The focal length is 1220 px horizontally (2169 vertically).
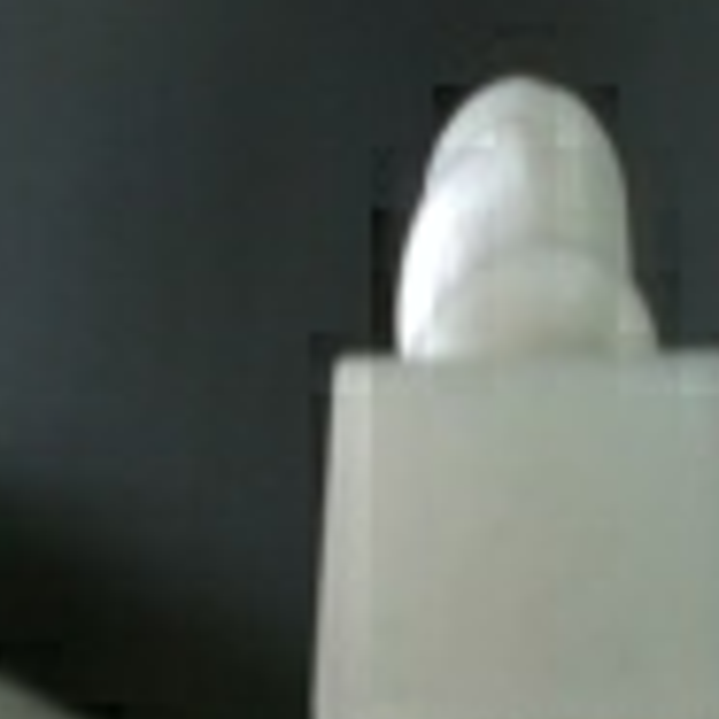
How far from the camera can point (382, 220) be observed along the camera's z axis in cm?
18.5

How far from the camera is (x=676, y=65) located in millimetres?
181

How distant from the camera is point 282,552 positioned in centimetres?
19.3

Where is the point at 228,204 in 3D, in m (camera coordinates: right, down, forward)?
(-0.020, -0.013, 0.185)

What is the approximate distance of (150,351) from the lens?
18.9 cm

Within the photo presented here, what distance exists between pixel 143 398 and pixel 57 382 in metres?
0.013

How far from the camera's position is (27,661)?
197mm

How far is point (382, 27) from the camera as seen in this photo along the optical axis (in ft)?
0.594

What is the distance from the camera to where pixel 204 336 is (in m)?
0.188

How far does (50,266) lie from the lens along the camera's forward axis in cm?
18.8

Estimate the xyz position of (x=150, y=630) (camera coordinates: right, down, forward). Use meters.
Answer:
(-0.033, 0.024, 0.195)

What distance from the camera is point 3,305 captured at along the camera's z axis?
0.622 ft

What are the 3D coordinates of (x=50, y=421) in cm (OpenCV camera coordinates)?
(-4.7, 0.5, 19.1)

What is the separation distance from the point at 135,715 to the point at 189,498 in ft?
0.075

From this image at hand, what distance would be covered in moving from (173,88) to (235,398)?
28mm
